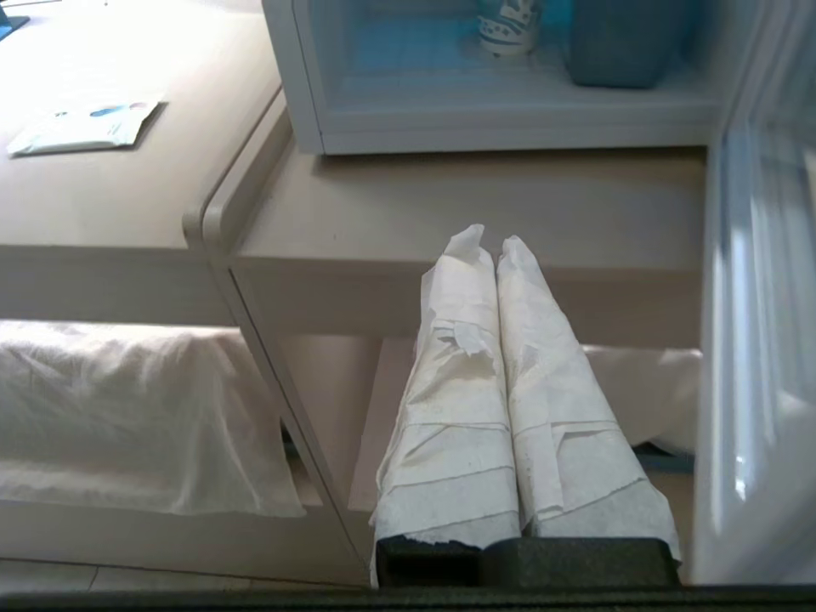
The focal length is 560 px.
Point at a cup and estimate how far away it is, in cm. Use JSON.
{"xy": [505, 31], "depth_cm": 49.3}
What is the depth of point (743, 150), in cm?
37.6
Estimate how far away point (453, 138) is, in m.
0.472
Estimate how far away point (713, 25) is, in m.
0.436
